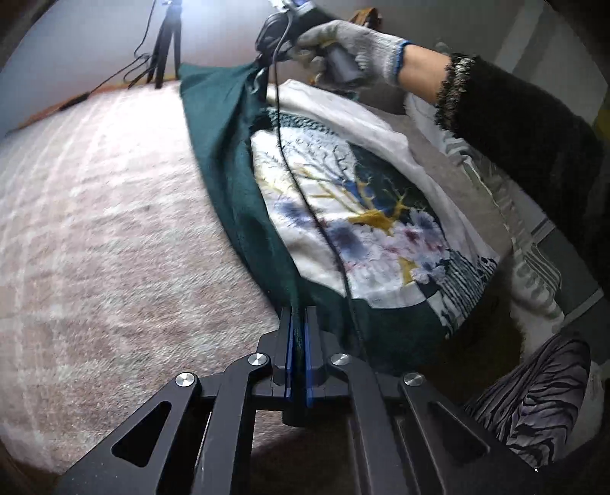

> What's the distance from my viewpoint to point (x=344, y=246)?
182 millimetres
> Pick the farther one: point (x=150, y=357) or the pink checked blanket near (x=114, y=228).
The pink checked blanket near (x=114, y=228)
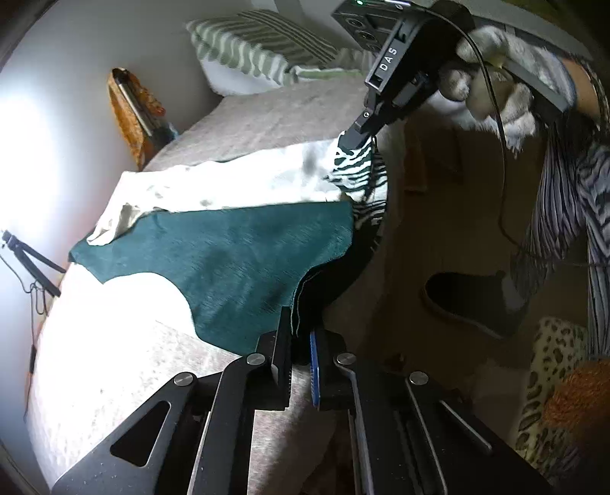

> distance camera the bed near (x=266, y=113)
404 millimetres
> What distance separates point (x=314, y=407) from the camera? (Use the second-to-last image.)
61 millimetres
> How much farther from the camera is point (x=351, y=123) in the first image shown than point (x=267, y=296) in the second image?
244 millimetres
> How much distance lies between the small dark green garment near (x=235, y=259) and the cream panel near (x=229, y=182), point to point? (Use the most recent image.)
122 millimetres
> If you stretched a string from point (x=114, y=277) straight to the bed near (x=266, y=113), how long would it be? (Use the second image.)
393 millimetres
